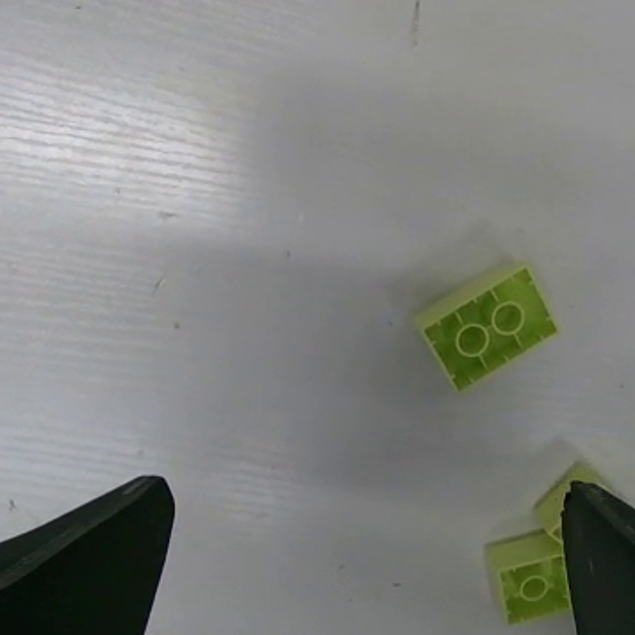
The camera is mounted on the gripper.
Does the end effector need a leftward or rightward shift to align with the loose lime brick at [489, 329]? Right
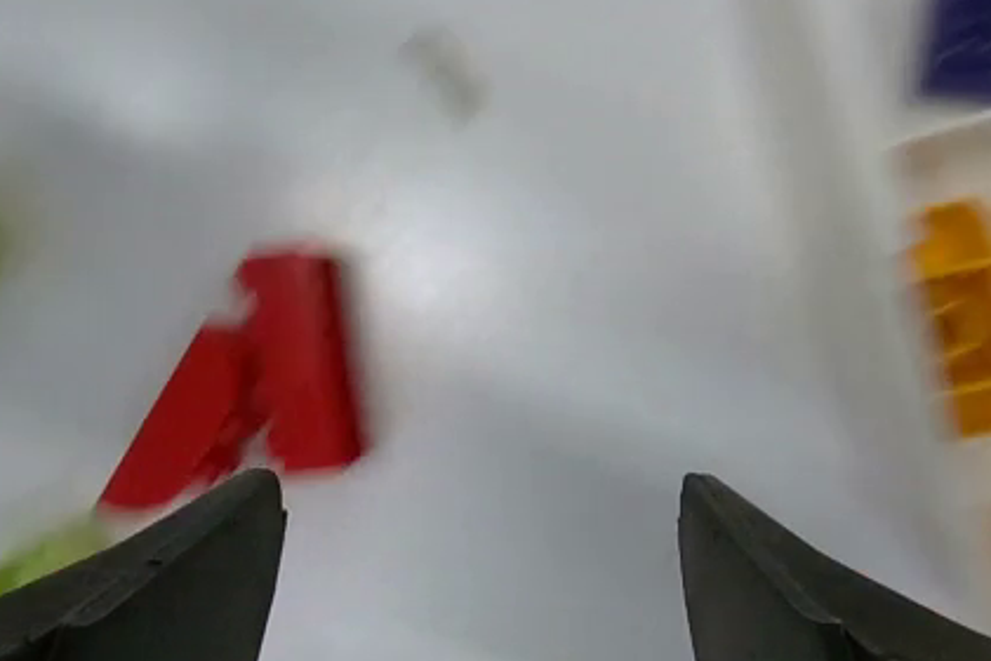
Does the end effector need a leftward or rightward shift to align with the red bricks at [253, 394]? Left
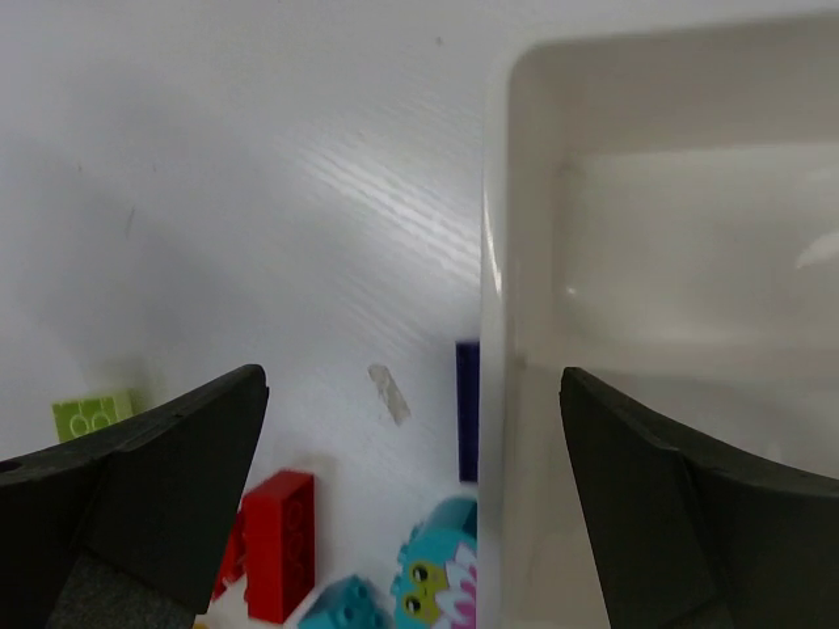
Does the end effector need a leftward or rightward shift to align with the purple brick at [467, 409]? Right
